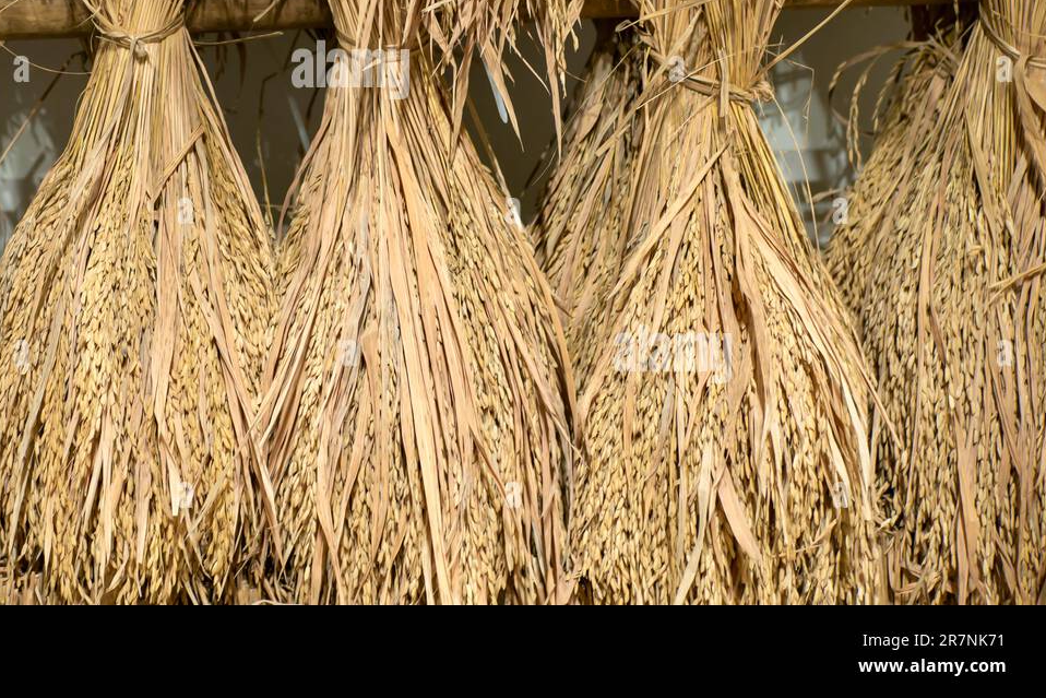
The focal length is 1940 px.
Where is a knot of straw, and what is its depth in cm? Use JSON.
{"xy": [718, 83], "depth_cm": 116.4}
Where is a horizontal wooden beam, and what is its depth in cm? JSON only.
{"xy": [292, 2], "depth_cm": 120.0}
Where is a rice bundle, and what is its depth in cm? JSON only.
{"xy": [402, 295], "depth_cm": 113.2}
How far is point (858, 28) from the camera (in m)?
1.314
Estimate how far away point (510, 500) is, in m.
1.122
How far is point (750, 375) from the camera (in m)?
1.129
